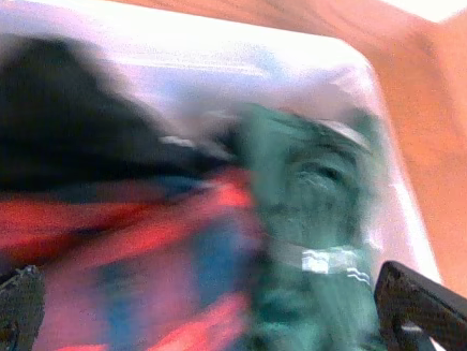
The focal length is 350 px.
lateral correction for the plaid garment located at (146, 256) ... left
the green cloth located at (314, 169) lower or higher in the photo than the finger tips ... higher
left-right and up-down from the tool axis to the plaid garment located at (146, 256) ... left by 2.8 centimetres, down by 5.3 centimetres
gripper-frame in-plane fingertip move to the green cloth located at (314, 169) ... right by 7.6 centimetres, down by 3.6 centimetres
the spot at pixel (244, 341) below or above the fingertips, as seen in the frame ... below
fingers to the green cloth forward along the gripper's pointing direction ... 13.5 centimetres
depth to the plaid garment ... 18.0 centimetres
